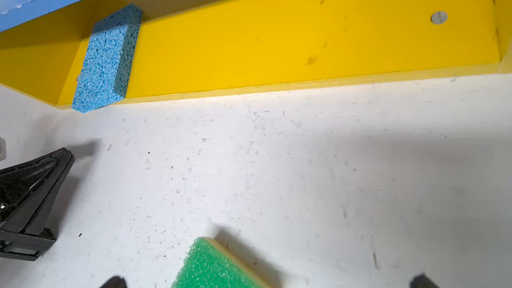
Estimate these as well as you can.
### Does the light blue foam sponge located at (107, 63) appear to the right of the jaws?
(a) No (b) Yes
(a)

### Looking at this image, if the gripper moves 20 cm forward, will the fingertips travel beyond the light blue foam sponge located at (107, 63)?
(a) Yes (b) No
(b)

